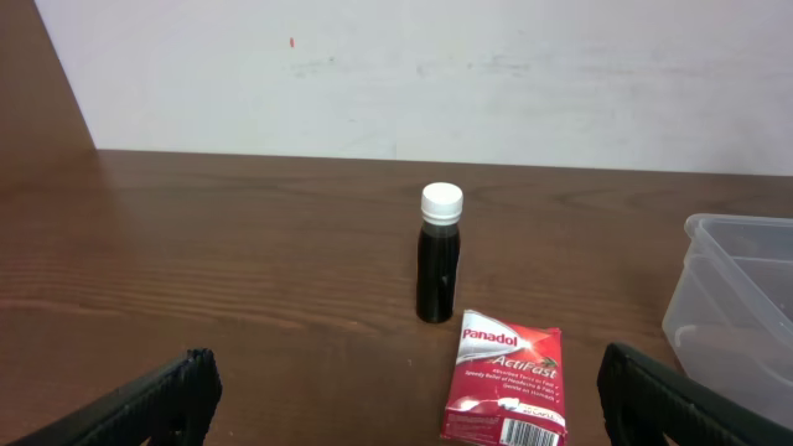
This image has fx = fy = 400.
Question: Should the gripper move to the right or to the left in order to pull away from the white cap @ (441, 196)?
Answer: left

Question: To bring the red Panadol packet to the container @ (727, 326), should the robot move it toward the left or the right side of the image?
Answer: right

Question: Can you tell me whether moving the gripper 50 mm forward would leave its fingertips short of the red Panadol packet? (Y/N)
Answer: Y.

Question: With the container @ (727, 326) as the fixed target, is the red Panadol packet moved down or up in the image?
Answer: up

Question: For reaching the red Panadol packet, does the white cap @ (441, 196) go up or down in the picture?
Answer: down

